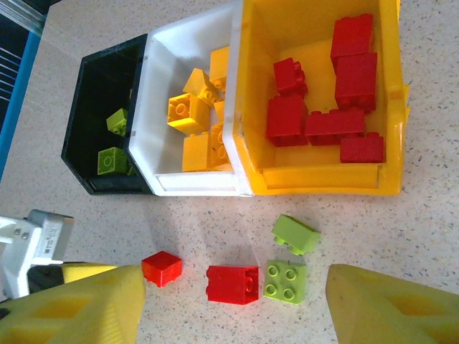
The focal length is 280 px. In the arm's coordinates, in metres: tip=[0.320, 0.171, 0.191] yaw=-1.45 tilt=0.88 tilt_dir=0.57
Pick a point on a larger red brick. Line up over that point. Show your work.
Larger red brick: pixel (232, 284)
Going straight down, the gripper lands at: (330, 267)
Offset right in the picture ~ -0.081 m
Offset up in the picture ~ -0.012 m
Picture right, in the arm's axes = (cos(yaw), sin(yaw)) = (cos(-1.45), sin(-1.45)) = (0.121, -0.993)
Picture up, in the arm's axes = (-sin(yaw), cos(yaw)) = (0.993, 0.121)
Move = offset right * picture right + offset up * picture up = -0.081 * (0.121, -0.993) + (-0.012) * (0.993, 0.121) = (-0.022, 0.079) m
Goal = tip + move = (0.320, 0.171) + (-0.022, 0.079) = (0.298, 0.250) m
Length of the move = sqrt((-0.022)**2 + 0.079**2) = 0.082 m
Lined up already (within 0.02 m)? 0.082 >= 0.02, so no
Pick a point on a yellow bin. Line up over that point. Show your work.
Yellow bin: pixel (323, 179)
Going straight down, the gripper lands at: (330, 267)
Offset right in the picture ~ 0.009 m, after correcting for the viewing angle (in raw pixels, the point is left of the landing spot)
Offset up in the picture ~ 0.068 m
Picture right, in the arm's axes = (cos(yaw), sin(yaw)) = (cos(-1.45), sin(-1.45)) = (0.121, -0.993)
Picture up, in the arm's axes = (-sin(yaw), cos(yaw)) = (0.993, 0.121)
Move = offset right * picture right + offset up * picture up = 0.009 * (0.121, -0.993) + 0.068 * (0.993, 0.121) = (0.069, -0.001) m
Goal = tip + move = (0.320, 0.171) + (0.069, -0.001) = (0.389, 0.170) m
Length of the move = sqrt(0.069**2 + (-0.001)**2) = 0.069 m
Lined up already (within 0.02 m)? 0.069 >= 0.02, so no
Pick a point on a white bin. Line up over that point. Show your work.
White bin: pixel (193, 183)
Going straight down, the gripper lands at: (330, 267)
Offset right in the picture ~ -0.117 m
Offset up in the picture ~ 0.083 m
Picture right, in the arm's axes = (cos(yaw), sin(yaw)) = (cos(-1.45), sin(-1.45)) = (0.121, -0.993)
Picture up, in the arm's axes = (-sin(yaw), cos(yaw)) = (0.993, 0.121)
Move = offset right * picture right + offset up * picture up = -0.117 * (0.121, -0.993) + 0.083 * (0.993, 0.121) = (0.068, 0.126) m
Goal = tip + move = (0.320, 0.171) + (0.068, 0.126) = (0.388, 0.297) m
Length of the move = sqrt(0.068**2 + 0.126**2) = 0.143 m
Lined up already (within 0.02 m)? 0.143 >= 0.02, so no
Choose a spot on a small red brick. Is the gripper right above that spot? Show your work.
Small red brick: pixel (161, 268)
Going straight down, the gripper lands at: (330, 267)
Offset right in the picture ~ -0.163 m
Offset up in the picture ~ 0.001 m
Picture right, in the arm's axes = (cos(yaw), sin(yaw)) = (cos(-1.45), sin(-1.45)) = (0.121, -0.993)
Picture up, in the arm's axes = (-sin(yaw), cos(yaw)) = (0.993, 0.121)
Move = offset right * picture right + offset up * picture up = -0.163 * (0.121, -0.993) + 0.001 * (0.993, 0.121) = (-0.019, 0.162) m
Goal = tip + move = (0.320, 0.171) + (-0.019, 0.162) = (0.301, 0.333) m
Length of the move = sqrt((-0.019)**2 + 0.162**2) = 0.163 m
Lined up (within 0.02 m)? 0.163 >= 0.02, so no
